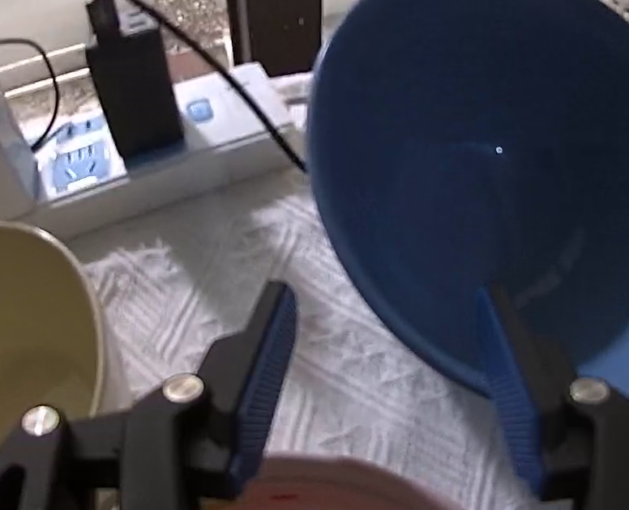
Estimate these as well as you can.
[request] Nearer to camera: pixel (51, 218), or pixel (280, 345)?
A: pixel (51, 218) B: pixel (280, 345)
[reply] B
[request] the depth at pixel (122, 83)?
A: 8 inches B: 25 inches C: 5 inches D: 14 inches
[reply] A
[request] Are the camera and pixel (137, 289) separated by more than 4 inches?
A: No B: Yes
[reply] B
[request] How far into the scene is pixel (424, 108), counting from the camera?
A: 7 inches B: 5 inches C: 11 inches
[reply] A
